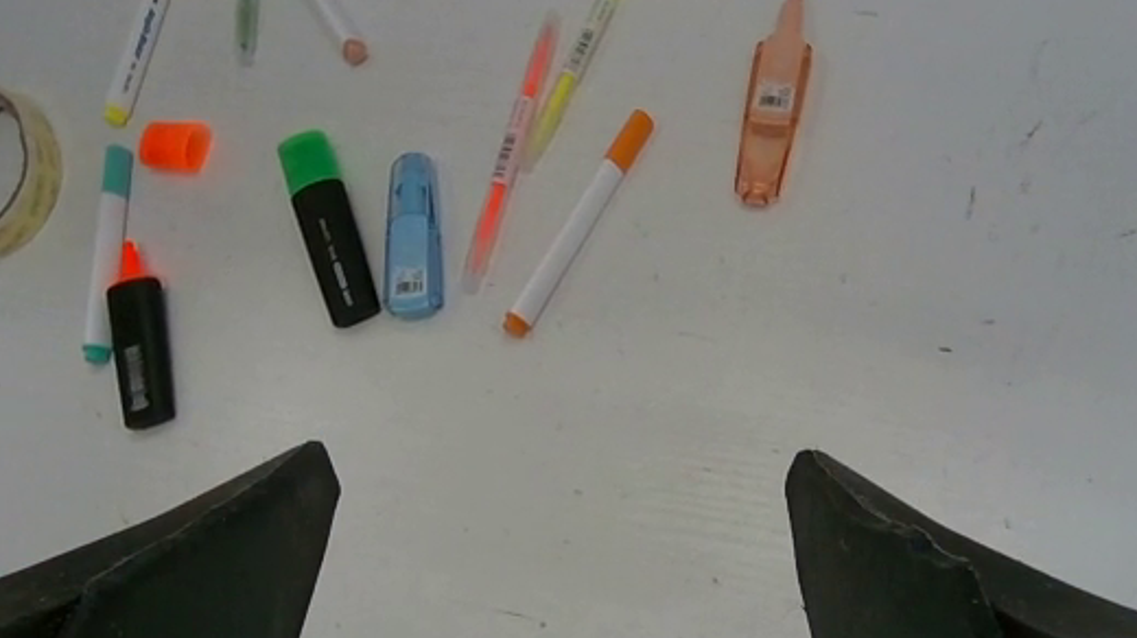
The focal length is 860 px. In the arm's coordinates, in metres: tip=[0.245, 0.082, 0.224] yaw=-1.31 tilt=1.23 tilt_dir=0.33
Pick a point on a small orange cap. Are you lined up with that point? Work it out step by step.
Small orange cap: pixel (635, 132)
Spot straight below the gripper: (681, 586)
Offset right in the picture ≈ -0.016 m
Offset up in the picture ≈ 0.208 m
Picture right, in the arm's axes = (cos(yaw), sin(yaw)) = (cos(-1.31), sin(-1.31)) = (0.258, -0.966)
Picture up, in the arm's axes = (-sin(yaw), cos(yaw)) = (0.966, 0.258)
Move = offset right · picture right + offset up · picture up = -0.016 · (0.258, -0.966) + 0.208 · (0.966, 0.258) = (0.197, 0.069) m
New position = tip + move = (0.245, 0.082) + (0.197, 0.069) = (0.442, 0.151) m
Length of the move = √(0.197² + 0.069²) = 0.209 m
Lined up (within 0.02 m)? 0.209 ≥ 0.02, so no
